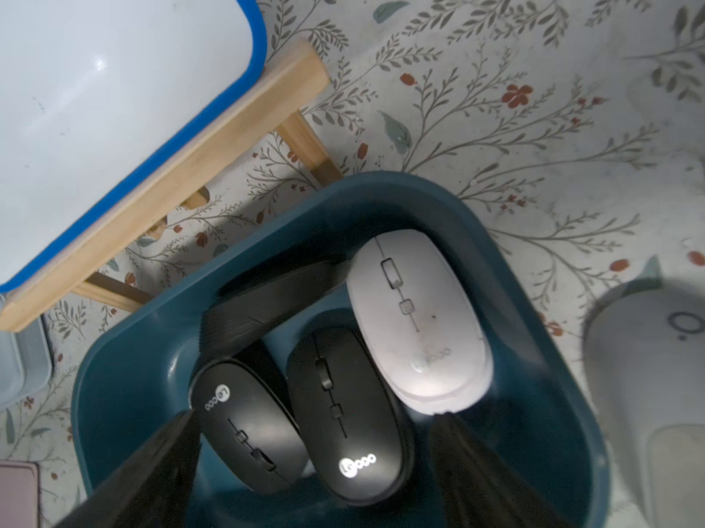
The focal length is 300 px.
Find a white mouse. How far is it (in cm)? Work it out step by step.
Position in the image: (414, 312)
Edges: (366, 346), (469, 301)
Size in pixels = sqrt((469 - 366)^2 + (346 - 301)^2) = 112 px
Actual size ≈ 5.7 cm
Depth = focal length * actual size / size in pixels = 300 * 5.7 / 112 = 15.3 cm
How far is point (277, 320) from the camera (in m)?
0.153
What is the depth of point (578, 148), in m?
0.164
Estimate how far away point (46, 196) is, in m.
0.139
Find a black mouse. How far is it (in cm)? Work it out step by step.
Position in the image: (355, 427)
Edges: (302, 438), (392, 393)
Size in pixels = sqrt((392 - 302)^2 + (438 - 393)^2) = 101 px
Actual size ≈ 5.8 cm
Depth = focal length * actual size / size in pixels = 300 * 5.8 / 101 = 17.2 cm
